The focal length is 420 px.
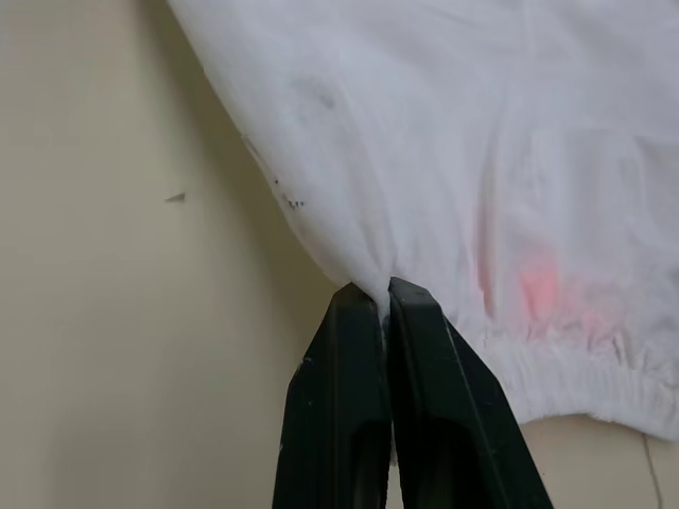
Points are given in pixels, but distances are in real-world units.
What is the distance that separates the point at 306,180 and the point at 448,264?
5.3 centimetres

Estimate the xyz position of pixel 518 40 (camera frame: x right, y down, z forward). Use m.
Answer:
(0.083, -0.096, 0.185)

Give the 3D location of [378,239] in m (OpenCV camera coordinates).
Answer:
(0.010, -0.003, 0.090)

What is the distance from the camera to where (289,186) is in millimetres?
88

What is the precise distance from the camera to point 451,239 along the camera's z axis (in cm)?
12.4

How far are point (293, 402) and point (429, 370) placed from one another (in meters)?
0.021

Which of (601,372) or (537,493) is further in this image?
(601,372)

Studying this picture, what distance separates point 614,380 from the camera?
0.497 ft

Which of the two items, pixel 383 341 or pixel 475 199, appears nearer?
pixel 383 341

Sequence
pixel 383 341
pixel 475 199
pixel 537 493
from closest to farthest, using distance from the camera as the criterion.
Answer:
1. pixel 537 493
2. pixel 383 341
3. pixel 475 199

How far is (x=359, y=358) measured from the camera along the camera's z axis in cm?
6.5

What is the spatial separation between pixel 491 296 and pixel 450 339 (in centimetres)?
6.7

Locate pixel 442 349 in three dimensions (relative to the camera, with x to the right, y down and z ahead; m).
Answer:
(0.017, 0.015, 0.067)

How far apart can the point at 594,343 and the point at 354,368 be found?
0.128 m

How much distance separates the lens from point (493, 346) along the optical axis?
12.8 centimetres

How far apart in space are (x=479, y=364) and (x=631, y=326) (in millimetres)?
130

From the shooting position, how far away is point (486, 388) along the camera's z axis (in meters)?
0.063

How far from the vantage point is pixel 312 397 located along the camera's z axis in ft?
0.204

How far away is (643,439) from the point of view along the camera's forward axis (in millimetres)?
163

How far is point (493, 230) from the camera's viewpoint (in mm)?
136

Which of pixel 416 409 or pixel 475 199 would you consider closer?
pixel 416 409

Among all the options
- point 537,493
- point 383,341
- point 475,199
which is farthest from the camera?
point 475,199
